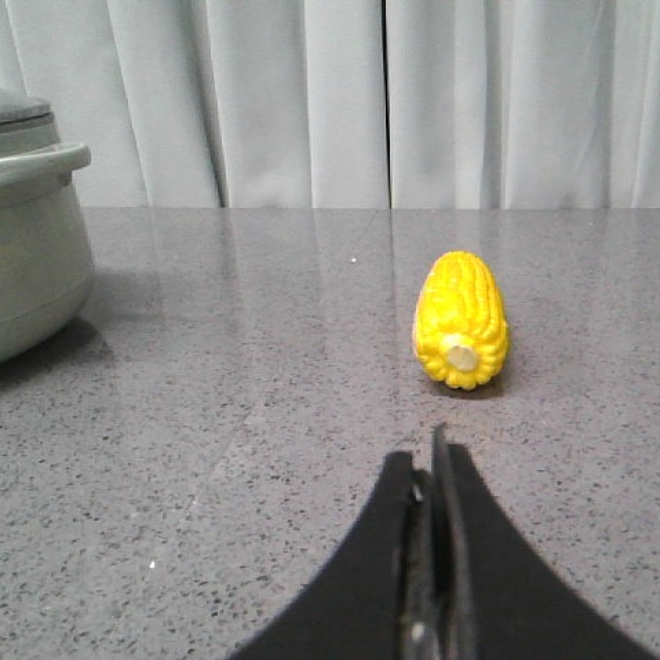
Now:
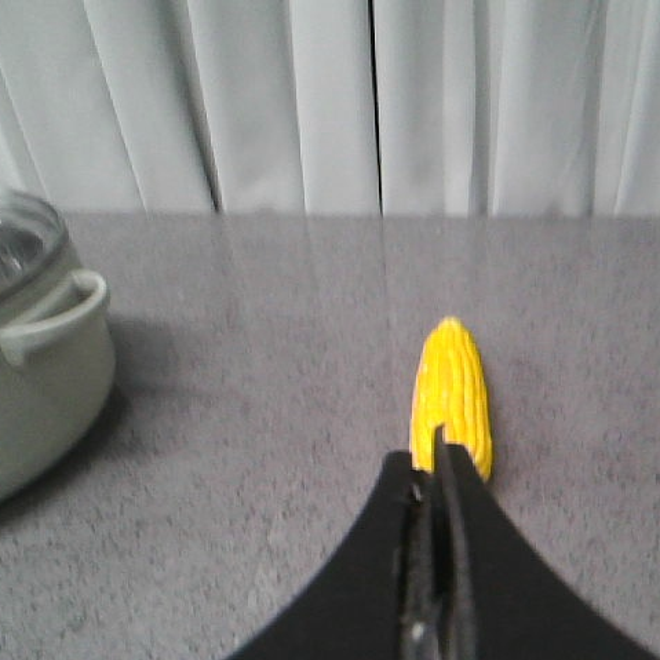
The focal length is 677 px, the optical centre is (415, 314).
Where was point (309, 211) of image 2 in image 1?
[316, 206]
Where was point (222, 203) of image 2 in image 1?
[228, 200]
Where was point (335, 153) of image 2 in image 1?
[344, 142]
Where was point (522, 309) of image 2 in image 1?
[538, 265]
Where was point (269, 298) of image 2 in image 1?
[268, 258]
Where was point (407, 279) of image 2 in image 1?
[415, 246]
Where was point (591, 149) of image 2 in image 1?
[605, 135]
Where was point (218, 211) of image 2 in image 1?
[223, 207]
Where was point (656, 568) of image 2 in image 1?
out of view
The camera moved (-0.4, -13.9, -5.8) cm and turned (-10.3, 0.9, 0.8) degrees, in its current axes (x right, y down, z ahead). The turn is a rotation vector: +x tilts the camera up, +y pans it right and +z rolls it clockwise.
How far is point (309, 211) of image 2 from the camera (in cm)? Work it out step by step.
Match in image 1: (316, 206)
Lens distortion: small
With the camera's turn undone = (316, 206) rotated by (10.3, -0.9, -0.8) degrees = (298, 77)
Disparity in y = 77 - 211 = -134 px
Pixels from centre = 77 - 314 = -237 px
Depth = (focal length · move down - pixels from centre · move ahead) / disparity = (677 · (-13.9) - (-237) · (-5.8)) / (-134) = (-9410.3 - 1374.6) / (-134) = -10784.9 / (-134) = 80.5 cm
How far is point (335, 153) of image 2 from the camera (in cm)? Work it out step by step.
Match in image 1: (344, 142)
Lens distortion: small
With the camera's turn undone = (344, 142) rotated by (10.3, -0.9, -0.8) degrees = (325, 5)
Disparity in y = 5 - 153 = -148 px
Pixels from centre = 5 - 314 = -309 px
Depth = (focal length · move down - pixels from centre · move ahead) / disparity = (677 · (-13.9) - (-309) · (-5.8)) / (-148) = (-9410.3 - 1792.2) / (-148) = -11202.5 / (-148) = 75.7 cm
